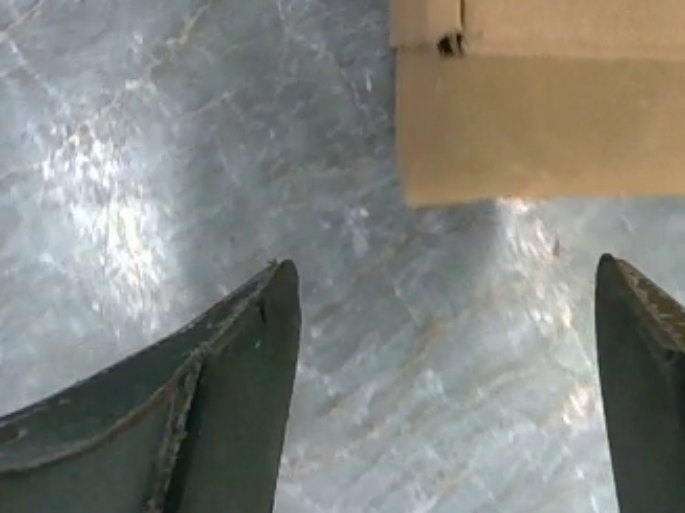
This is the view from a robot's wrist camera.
Input: Which is the far one, the spot at pixel (x=428, y=214) or the spot at pixel (x=539, y=130)?
Output: The spot at pixel (x=428, y=214)
Input: How far away does the spot at pixel (x=283, y=325) sit from the point where this was shot?
Output: 13.8 centimetres
Input: the depth at the spot at pixel (x=443, y=482)?
Output: 19.4 centimetres
